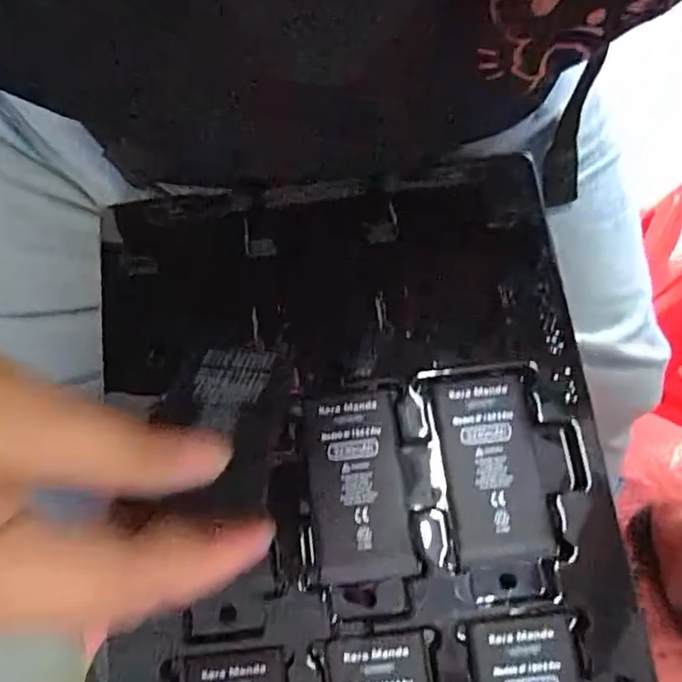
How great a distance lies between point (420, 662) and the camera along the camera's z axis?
24.6 cm

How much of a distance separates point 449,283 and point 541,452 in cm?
9.4

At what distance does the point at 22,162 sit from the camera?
37.5 cm

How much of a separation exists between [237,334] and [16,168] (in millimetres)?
189

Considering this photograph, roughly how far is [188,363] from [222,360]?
69 mm

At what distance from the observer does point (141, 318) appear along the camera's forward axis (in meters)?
0.304

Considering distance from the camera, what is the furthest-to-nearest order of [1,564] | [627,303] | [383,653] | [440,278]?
[627,303] > [440,278] > [383,653] > [1,564]

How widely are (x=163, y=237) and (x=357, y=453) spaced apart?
0.150 metres

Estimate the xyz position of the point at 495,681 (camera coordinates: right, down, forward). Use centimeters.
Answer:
(6.4, 14.4, 24.4)

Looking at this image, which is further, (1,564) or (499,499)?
(499,499)

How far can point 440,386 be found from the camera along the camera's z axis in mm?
290

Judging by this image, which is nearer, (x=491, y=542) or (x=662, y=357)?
(x=491, y=542)

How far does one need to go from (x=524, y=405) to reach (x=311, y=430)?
10.0 centimetres

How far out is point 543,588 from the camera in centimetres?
25.5

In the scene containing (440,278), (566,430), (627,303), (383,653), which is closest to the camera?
(383,653)

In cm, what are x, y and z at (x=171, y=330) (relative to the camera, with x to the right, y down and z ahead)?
(-8.6, -0.3, 30.4)

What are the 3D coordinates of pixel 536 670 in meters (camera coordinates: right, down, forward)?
(0.081, 0.139, 0.244)

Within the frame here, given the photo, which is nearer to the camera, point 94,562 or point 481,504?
point 94,562

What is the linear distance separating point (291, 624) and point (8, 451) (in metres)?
0.153

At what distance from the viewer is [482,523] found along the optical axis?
10.51 inches

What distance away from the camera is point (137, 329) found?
0.302 m

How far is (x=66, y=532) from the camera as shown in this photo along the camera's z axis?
0.143m

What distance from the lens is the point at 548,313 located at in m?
0.296
